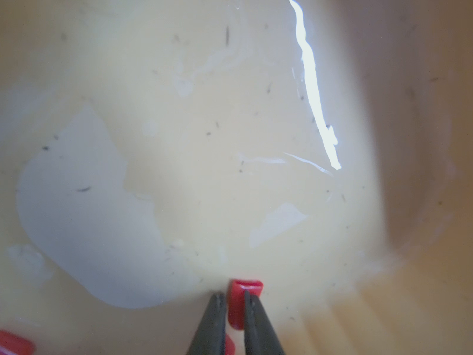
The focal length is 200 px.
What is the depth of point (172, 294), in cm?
8.3
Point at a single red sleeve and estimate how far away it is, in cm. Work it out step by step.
Position in the image: (245, 286)
Endpoints: (232, 326), (248, 280)
Size in pixels = sqrt((248 - 232)^2 + (326 - 280)^2) = 49 px
Real size: about 2.2 cm
Distance = focal length * real size / size in pixels = 200 * 2.2 / 49 = 9.0 cm
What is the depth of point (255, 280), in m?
0.09
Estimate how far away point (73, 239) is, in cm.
7.0
